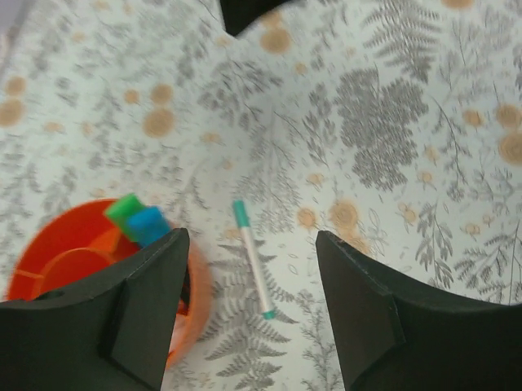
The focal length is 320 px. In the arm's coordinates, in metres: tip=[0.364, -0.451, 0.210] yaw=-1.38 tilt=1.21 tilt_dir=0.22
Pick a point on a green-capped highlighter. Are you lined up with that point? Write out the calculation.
Green-capped highlighter: at (123, 209)
Where the gripper would land if it went straight down: (267, 274)
Gap right in the image ≈ -0.102 m
Gap up in the image ≈ 0.036 m
Image right, in the arm's axes = (cos(yaw), sin(yaw)) = (cos(-1.38), sin(-1.38)) = (0.190, -0.982)
Image up, in the arm's axes = (-sin(yaw), cos(yaw)) = (0.982, 0.190)
Move = gap right × image right + gap up × image up = -0.102 × (0.190, -0.982) + 0.036 × (0.982, 0.190) = (0.016, 0.107) m
Goal = tip + move = (0.364, -0.451) + (0.016, 0.107) = (0.380, -0.344) m
Distance to move = √(0.016² + 0.107²) = 0.108 m
Lined up (within 0.02 m)? 0.108 ≥ 0.02, so no
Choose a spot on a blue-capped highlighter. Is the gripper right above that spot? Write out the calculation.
Blue-capped highlighter: at (148, 224)
Where the gripper would land if it went straight down: (267, 274)
Gap right in the image ≈ -0.082 m
Gap up in the image ≈ 0.025 m
Image right, in the arm's axes = (cos(yaw), sin(yaw)) = (cos(-1.38), sin(-1.38)) = (0.190, -0.982)
Image up, in the arm's axes = (-sin(yaw), cos(yaw)) = (0.982, 0.190)
Move = gap right × image right + gap up × image up = -0.082 × (0.190, -0.982) + 0.025 × (0.982, 0.190) = (0.009, 0.085) m
Goal = tip + move = (0.364, -0.451) + (0.009, 0.085) = (0.373, -0.366) m
Distance to move = √(0.009² + 0.085²) = 0.085 m
Lined up (within 0.02 m)? 0.085 ≥ 0.02, so no
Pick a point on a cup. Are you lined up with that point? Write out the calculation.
Cup: at (57, 244)
Where the gripper would land if it went straight down: (267, 274)
Gap right in the image ≈ -0.176 m
Gap up in the image ≈ 0.017 m
Image right, in the arm's axes = (cos(yaw), sin(yaw)) = (cos(-1.38), sin(-1.38)) = (0.190, -0.982)
Image up, in the arm's axes = (-sin(yaw), cos(yaw)) = (0.982, 0.190)
Move = gap right × image right + gap up × image up = -0.176 × (0.190, -0.982) + 0.017 × (0.982, 0.190) = (-0.017, 0.176) m
Goal = tip + move = (0.364, -0.451) + (-0.017, 0.176) = (0.347, -0.275) m
Distance to move = √((-0.017)² + 0.176²) = 0.177 m
Lined up (within 0.02 m)? 0.177 ≥ 0.02, so no
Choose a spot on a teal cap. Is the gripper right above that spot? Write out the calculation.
Teal cap: at (241, 214)
Where the gripper would land if it went straight down: (267, 274)
Gap right in the image ≈ -0.027 m
Gap up in the image ≈ 0.061 m
Image right, in the arm's axes = (cos(yaw), sin(yaw)) = (cos(-1.38), sin(-1.38)) = (0.190, -0.982)
Image up, in the arm's axes = (-sin(yaw), cos(yaw)) = (0.982, 0.190)
Move = gap right × image right + gap up × image up = -0.027 × (0.190, -0.982) + 0.061 × (0.982, 0.190) = (0.055, 0.038) m
Goal = tip + move = (0.364, -0.451) + (0.055, 0.038) = (0.419, -0.413) m
Distance to move = √(0.055² + 0.038²) = 0.067 m
Lined up (within 0.02 m)? 0.067 ≥ 0.02, so no
